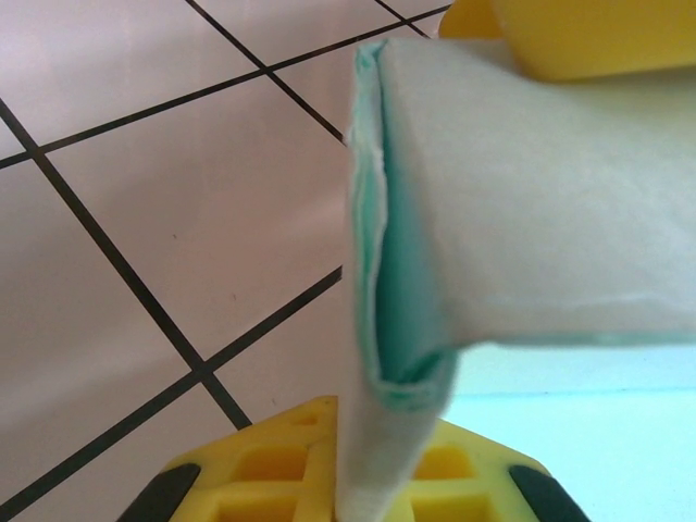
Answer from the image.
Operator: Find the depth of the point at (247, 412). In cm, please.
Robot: 11.7 cm
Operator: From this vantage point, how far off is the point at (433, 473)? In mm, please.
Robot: 72 mm
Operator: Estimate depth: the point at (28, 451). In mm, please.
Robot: 103 mm
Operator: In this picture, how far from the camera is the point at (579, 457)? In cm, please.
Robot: 12.3 cm
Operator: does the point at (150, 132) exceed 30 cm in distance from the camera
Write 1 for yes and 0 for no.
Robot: 0
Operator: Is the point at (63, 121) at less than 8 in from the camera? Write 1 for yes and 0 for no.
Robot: 1
